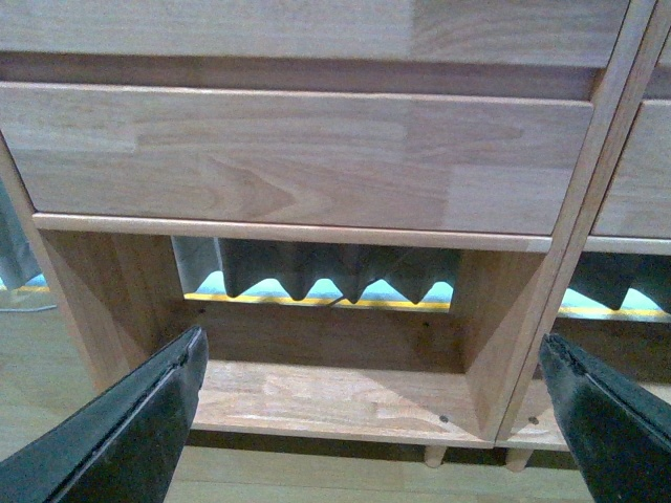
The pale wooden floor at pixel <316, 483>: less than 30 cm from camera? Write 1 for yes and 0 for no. 0
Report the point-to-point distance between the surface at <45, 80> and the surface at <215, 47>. Roughly 17 cm
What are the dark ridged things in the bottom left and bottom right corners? They look like the gripper's own fingers.
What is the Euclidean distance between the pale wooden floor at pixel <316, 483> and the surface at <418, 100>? Roughly 65 cm
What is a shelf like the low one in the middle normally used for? It's normally used for holding or storing things.
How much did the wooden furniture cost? Can't tell from the photo.
